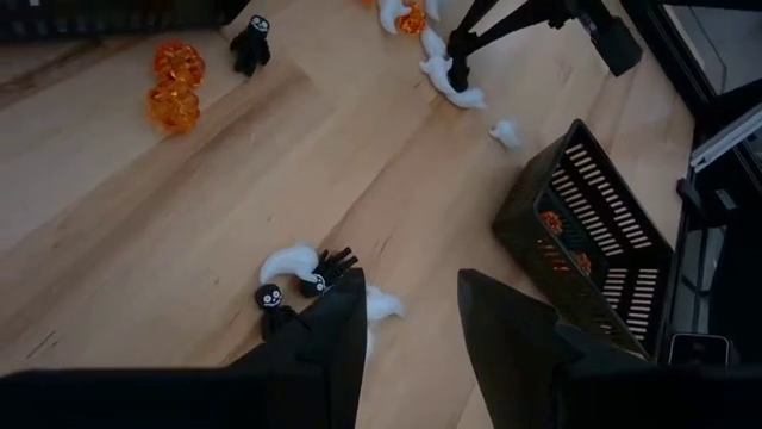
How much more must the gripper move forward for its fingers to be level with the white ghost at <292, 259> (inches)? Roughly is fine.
3 inches
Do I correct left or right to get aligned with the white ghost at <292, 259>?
Left
